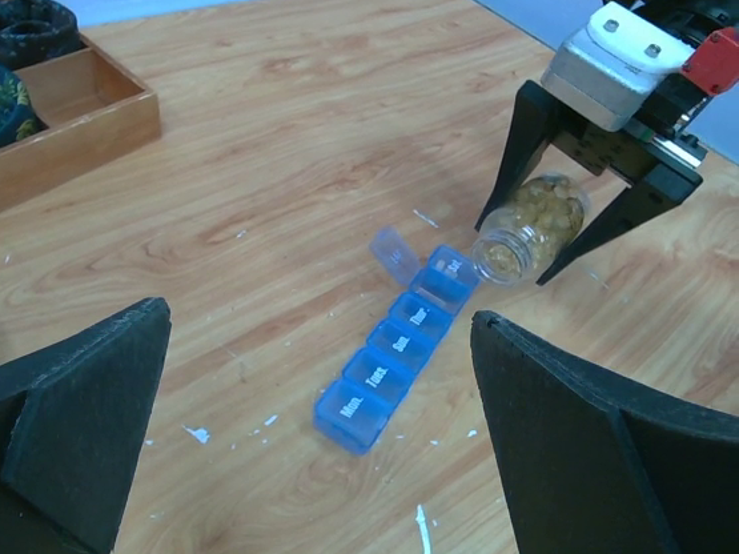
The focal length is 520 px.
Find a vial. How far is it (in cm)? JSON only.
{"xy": [530, 225], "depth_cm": 32.0}
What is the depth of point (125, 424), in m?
0.12
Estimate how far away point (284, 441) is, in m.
0.30
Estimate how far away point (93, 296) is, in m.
0.35
